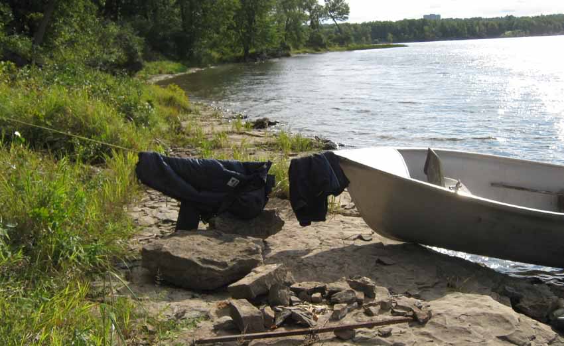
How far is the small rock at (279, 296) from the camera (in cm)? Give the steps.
Opposite edges: (267, 295), (290, 295)
Real size ≈ 16.7 cm
Size in the image = 290 - 267 = 23 px
Focal length ≈ 590 px
Depth = focal length * real size / size in the image = 590 * 16.7 / 23 = 428.4 cm
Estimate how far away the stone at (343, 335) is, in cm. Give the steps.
Opposite edges: (334, 334), (355, 332)
Real size ≈ 14.2 cm
Size in the image = sqrt((355 - 334)^2 + (334 - 332)^2) = 21 px
Depth = focal length * real size / size in the image = 590 * 14.2 / 21 = 399.0 cm
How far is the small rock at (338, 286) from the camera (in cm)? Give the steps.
Opposite edges: (326, 292), (348, 284)
Real size ≈ 18.4 cm
Size in the image = sqrt((348 - 326)^2 + (292 - 284)^2) = 23 px
Depth = focal length * real size / size in the image = 590 * 18.4 / 23 = 472.0 cm
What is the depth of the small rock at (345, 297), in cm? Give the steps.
Opposite edges: (330, 299), (356, 295)
Real size ≈ 19.3 cm
Size in the image = sqrt((356 - 330)^2 + (299 - 295)^2) = 26 px
Depth = focal length * real size / size in the image = 590 * 19.3 / 26 = 438.0 cm
